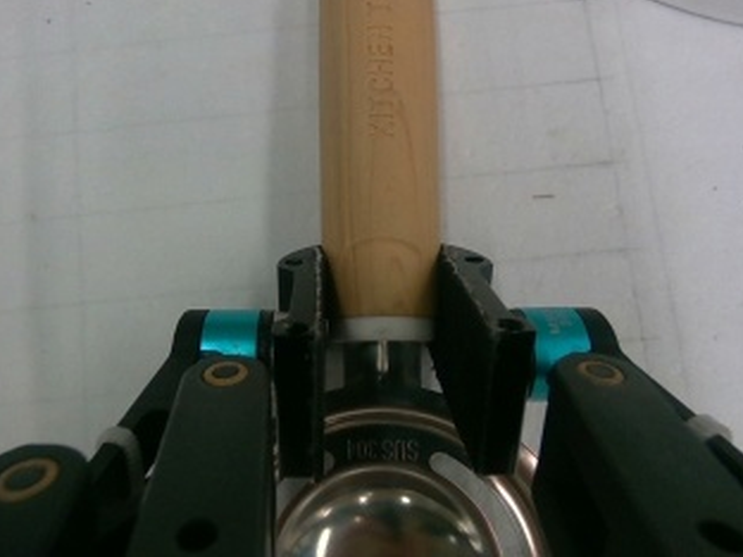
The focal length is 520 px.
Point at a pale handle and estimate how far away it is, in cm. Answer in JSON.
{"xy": [377, 17], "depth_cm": 8.7}
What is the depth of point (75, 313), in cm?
11.1
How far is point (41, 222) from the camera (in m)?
0.113
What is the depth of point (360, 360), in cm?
8.2
